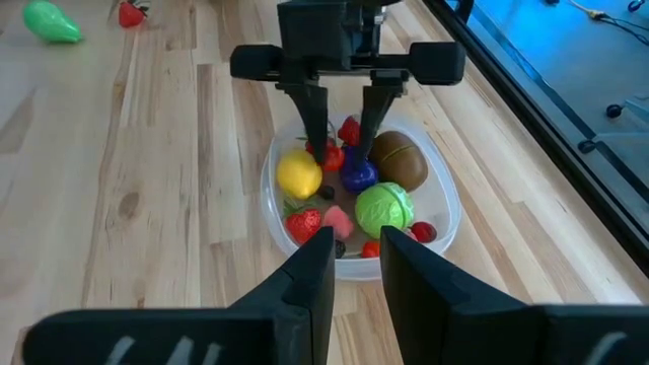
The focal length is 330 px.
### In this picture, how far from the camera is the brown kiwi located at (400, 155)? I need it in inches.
12.3

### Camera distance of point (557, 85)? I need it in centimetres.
214.8

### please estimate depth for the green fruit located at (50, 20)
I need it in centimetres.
42.1

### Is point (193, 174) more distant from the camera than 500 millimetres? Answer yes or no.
no

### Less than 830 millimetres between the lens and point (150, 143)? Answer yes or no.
yes

